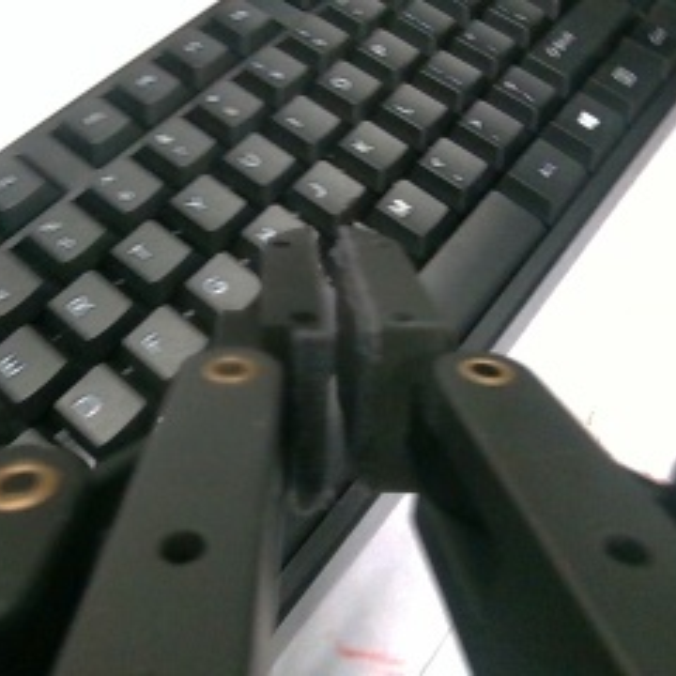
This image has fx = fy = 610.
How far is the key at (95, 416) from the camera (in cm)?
11.7
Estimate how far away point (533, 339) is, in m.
0.157
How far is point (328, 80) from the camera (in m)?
0.168
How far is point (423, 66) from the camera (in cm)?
17.5
